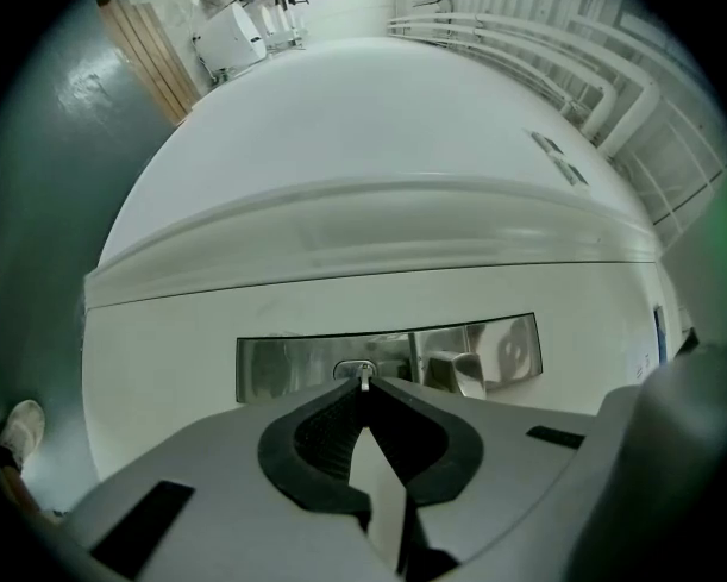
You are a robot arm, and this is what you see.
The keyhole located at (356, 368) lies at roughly 0.150 m from the camera.
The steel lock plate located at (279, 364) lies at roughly 0.157 m from the camera.
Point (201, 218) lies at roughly 0.193 m from the camera.
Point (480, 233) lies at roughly 0.180 m from the camera.
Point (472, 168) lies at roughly 0.194 m from the camera.
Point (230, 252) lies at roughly 0.187 m from the camera.
